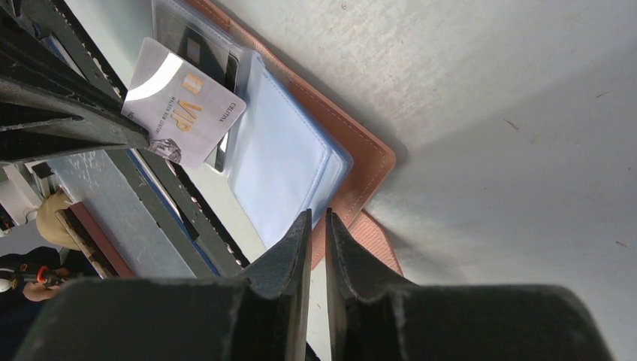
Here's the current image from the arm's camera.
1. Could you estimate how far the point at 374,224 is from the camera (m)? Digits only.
0.157
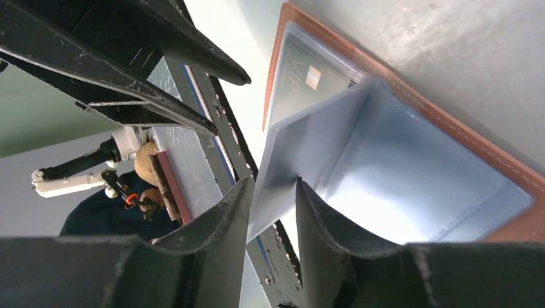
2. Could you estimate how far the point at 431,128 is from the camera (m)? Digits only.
0.110
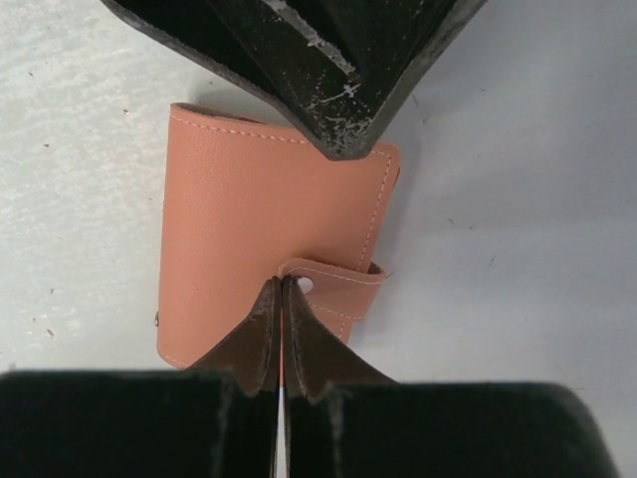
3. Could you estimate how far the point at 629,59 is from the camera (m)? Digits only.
0.138
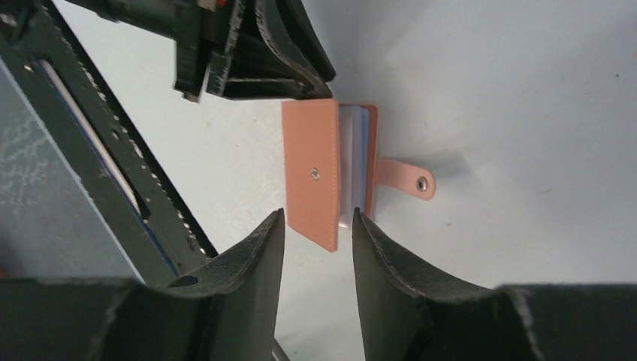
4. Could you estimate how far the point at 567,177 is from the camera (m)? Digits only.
0.207
